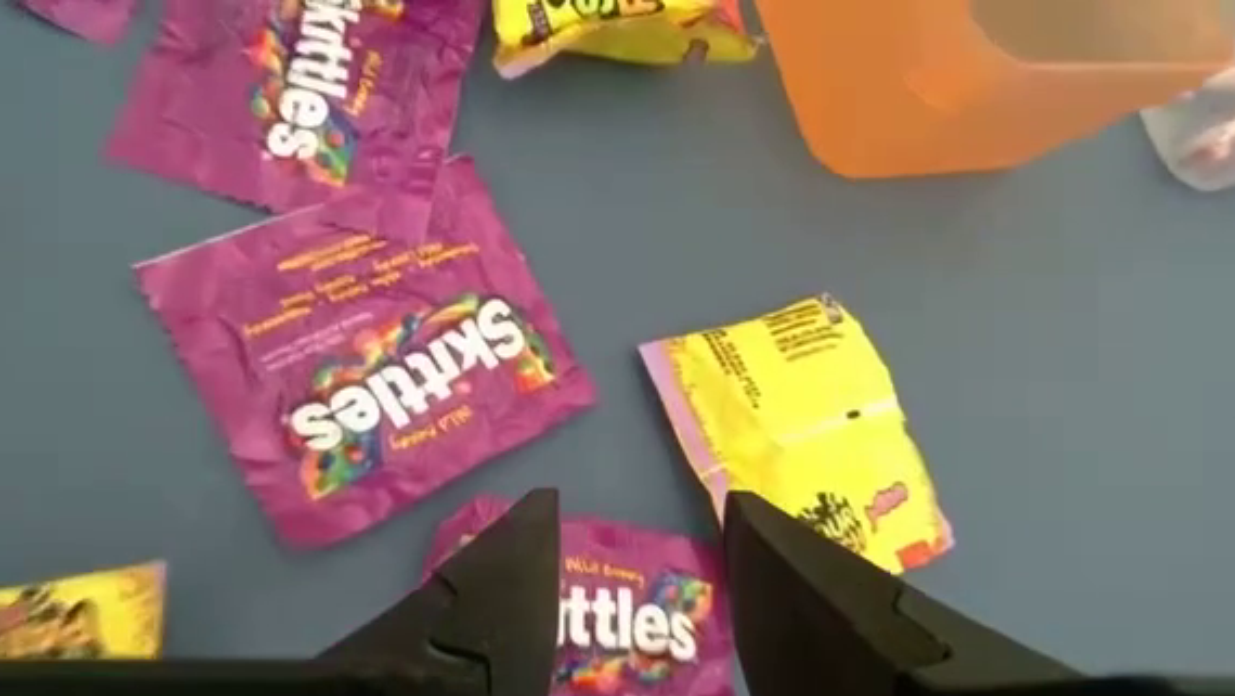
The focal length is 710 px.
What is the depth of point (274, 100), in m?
0.169
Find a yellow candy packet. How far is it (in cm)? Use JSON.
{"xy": [774, 382], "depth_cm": 19.2}
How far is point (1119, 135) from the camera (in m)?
0.307
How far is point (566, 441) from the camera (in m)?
0.176
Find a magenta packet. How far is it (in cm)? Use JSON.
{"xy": [373, 348], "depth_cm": 16.2}
